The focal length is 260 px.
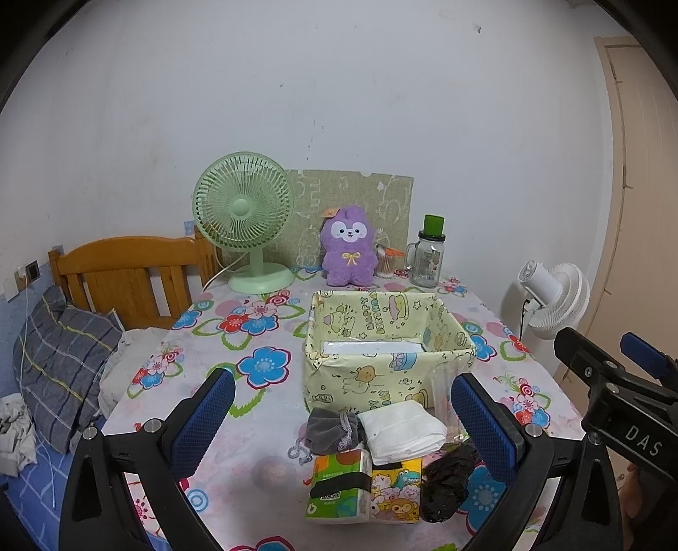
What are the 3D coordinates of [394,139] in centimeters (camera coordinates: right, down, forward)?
(14.7, -43.7, 62.5)

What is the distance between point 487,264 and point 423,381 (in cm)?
70.4

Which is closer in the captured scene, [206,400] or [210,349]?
[206,400]

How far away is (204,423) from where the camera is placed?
0.252 ft

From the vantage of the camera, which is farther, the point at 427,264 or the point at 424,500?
the point at 427,264

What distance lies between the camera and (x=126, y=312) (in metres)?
0.747

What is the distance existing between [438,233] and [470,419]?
0.597 metres

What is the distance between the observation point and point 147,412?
0.256m

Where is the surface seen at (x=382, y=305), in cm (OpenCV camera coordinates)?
(6.3, 1.4, 39.9)

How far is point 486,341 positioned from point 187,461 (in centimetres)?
51.1

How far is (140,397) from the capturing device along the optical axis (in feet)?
0.900

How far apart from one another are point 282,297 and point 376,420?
394mm

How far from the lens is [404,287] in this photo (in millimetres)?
659

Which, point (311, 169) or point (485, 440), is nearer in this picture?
point (485, 440)

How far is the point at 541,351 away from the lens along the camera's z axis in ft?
3.419

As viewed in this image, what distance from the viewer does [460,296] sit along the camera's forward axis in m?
0.627

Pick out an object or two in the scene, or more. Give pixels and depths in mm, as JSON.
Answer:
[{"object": "open yellow cartoon-print box", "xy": [388, 343], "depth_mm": 421}, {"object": "purple plush", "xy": [350, 246], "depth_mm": 633}, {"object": "crumpled black bag", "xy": [445, 479], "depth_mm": 179}, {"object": "grey drawstring pouch", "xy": [333, 430], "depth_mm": 240}, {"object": "flowered table", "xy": [263, 445], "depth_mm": 252}, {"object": "cotton-swab jar", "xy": [388, 263], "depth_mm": 698}]

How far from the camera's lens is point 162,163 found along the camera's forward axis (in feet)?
1.906
